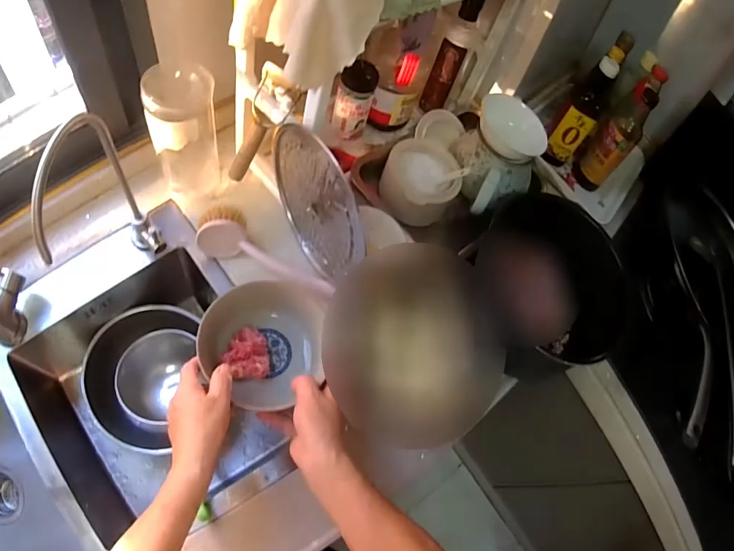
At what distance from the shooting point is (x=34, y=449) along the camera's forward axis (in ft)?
1.366

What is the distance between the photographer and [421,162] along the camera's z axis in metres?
0.640

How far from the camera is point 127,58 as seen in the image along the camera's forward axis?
0.452 metres

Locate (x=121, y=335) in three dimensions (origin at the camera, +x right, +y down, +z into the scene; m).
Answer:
(-0.369, 0.094, 0.606)

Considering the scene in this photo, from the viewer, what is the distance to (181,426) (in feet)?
1.249

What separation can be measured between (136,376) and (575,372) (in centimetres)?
68.9

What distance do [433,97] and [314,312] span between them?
1.441 feet

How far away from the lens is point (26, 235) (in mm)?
499

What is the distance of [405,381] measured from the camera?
535mm

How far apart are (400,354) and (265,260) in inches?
8.44

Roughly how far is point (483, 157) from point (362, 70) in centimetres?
20.9

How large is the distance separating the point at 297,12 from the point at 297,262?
1.111ft

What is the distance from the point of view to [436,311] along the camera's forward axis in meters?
0.583

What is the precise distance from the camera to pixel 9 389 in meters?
0.432

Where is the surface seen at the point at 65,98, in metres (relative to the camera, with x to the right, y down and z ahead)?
(-0.550, -0.346, 0.664)

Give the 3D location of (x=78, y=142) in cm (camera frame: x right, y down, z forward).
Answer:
(-41.3, -20.2, 54.1)

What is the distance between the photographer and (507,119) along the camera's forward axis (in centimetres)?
59.7
